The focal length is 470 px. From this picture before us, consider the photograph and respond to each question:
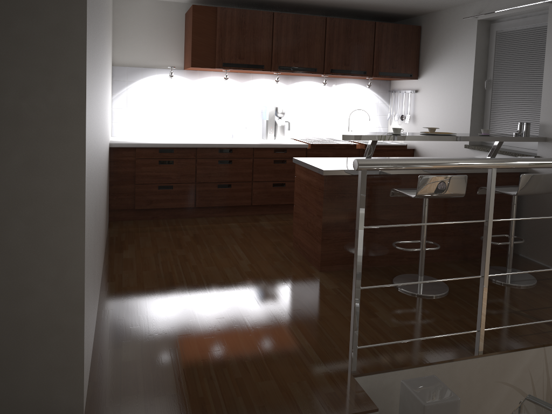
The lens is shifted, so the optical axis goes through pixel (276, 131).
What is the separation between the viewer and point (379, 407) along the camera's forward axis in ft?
7.68

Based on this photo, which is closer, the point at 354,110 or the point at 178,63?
the point at 178,63

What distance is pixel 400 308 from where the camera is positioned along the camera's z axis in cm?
303

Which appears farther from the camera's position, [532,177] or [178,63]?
[178,63]

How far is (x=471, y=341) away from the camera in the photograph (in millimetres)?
2645

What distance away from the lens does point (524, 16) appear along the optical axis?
438 cm

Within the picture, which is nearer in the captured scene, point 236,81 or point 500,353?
point 500,353

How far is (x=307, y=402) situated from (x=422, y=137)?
2131mm

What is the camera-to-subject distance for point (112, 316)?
2.78m

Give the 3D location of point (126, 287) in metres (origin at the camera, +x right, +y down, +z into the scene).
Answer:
(-1.01, 1.05, 3.20)

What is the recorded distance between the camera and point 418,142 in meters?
5.66

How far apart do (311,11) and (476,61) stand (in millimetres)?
1960

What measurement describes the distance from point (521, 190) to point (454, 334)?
136cm

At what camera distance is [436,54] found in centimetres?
535

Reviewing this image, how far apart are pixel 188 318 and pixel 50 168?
1.42 meters

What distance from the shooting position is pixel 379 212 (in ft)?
12.2

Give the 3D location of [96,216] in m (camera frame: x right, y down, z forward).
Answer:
(-0.98, 0.47, 2.58)

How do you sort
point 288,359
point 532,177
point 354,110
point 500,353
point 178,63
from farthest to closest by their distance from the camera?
point 354,110 > point 178,63 > point 532,177 > point 500,353 > point 288,359

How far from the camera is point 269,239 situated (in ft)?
14.4

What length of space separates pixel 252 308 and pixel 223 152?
2.30 m

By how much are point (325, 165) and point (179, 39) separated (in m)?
2.61

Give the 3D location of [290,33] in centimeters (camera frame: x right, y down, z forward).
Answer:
(16, -106, 514)

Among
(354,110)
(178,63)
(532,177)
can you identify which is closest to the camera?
(532,177)
